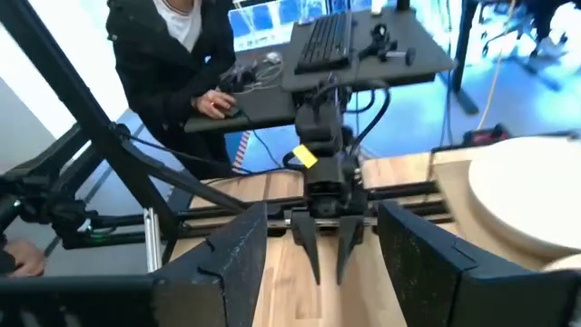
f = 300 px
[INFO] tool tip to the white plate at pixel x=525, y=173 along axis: 26 cm
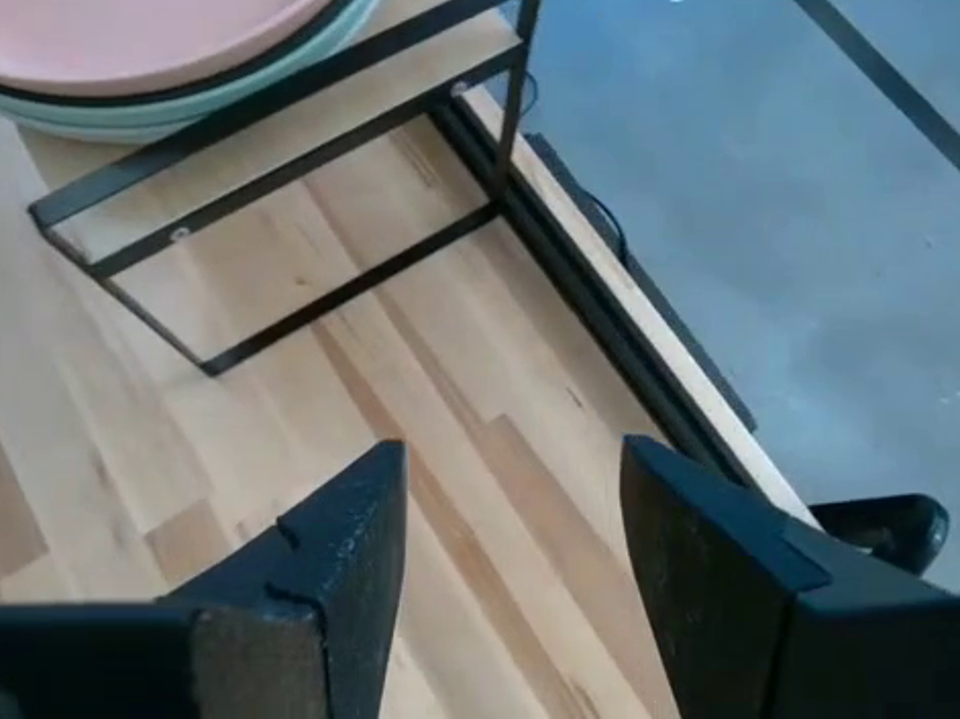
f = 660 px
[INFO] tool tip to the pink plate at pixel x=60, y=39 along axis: 15 cm
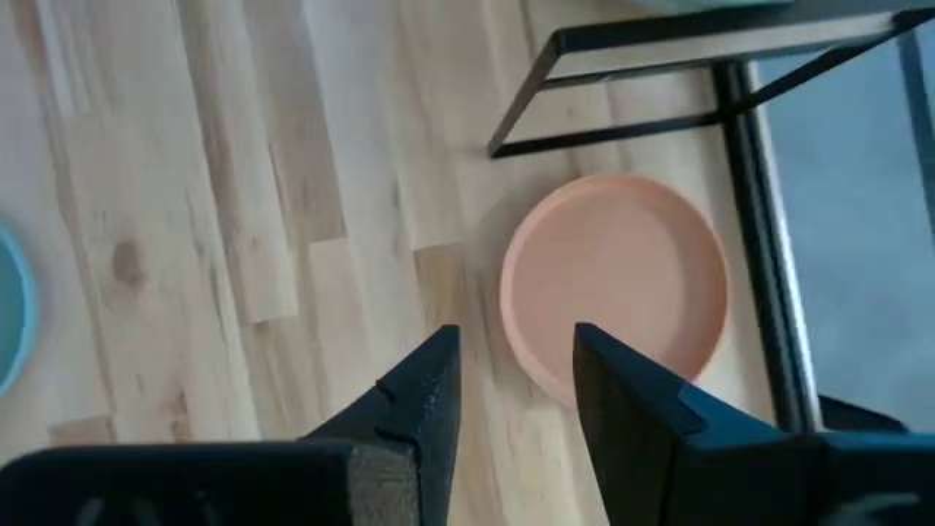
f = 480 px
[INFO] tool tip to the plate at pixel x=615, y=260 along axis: 26 cm
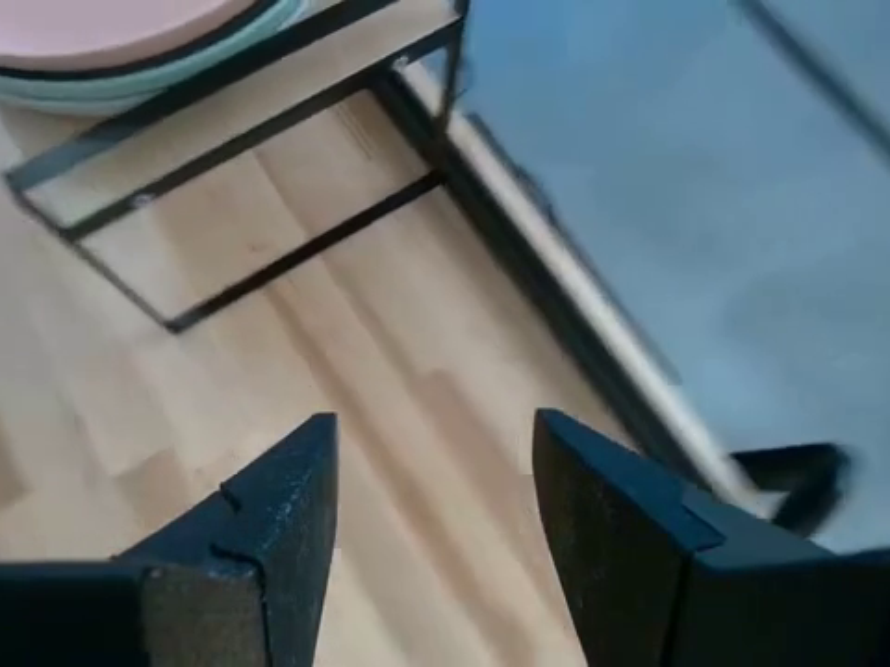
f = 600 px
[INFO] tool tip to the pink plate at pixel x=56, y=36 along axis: 14 cm
